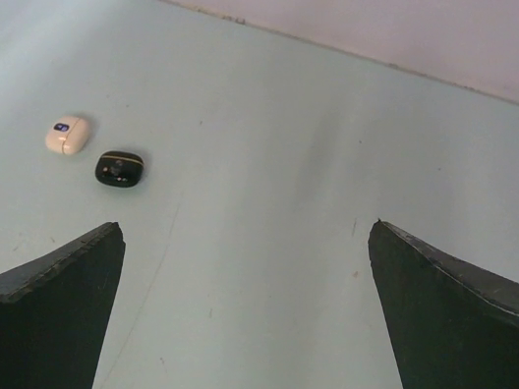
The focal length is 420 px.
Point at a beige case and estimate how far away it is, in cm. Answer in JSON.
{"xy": [68, 134], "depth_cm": 51.5}
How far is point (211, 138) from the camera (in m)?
0.554
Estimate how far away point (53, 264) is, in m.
0.101
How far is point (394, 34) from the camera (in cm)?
65.8
